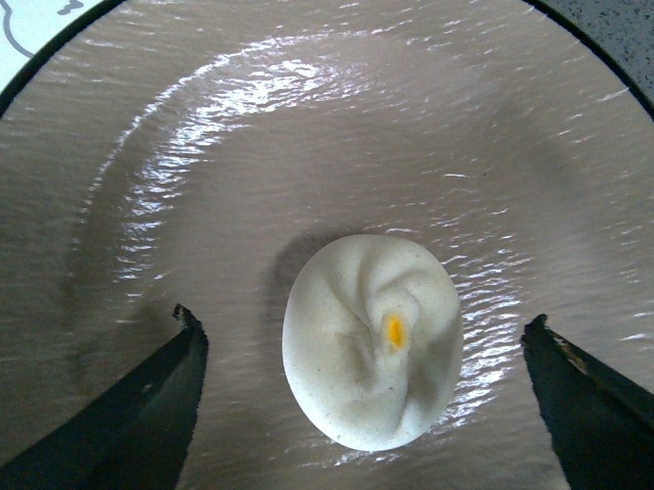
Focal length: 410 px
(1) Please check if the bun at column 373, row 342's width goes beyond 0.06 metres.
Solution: nope
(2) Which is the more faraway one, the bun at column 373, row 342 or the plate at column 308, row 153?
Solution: the plate
